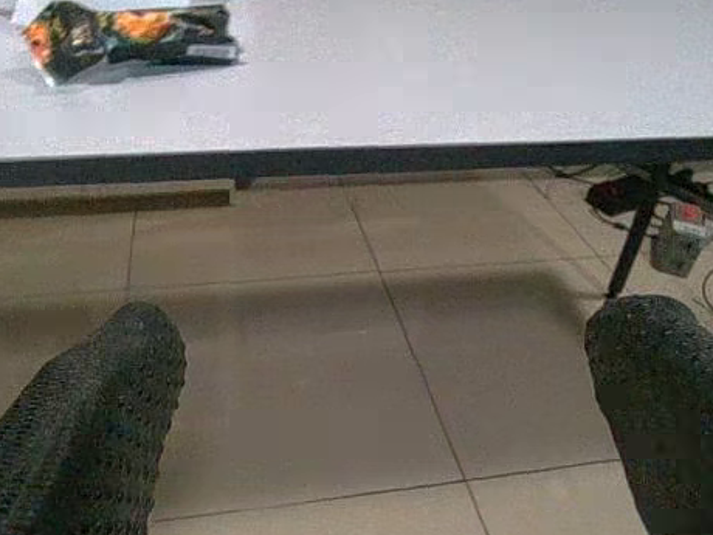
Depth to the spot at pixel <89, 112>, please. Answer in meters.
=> 0.327 meters
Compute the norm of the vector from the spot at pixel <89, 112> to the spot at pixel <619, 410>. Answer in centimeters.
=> 31.2 centimeters
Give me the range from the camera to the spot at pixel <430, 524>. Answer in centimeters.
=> 90.2 centimeters
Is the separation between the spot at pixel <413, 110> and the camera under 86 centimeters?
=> yes
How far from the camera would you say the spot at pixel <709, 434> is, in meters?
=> 0.072 meters
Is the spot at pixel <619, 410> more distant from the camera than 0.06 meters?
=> yes
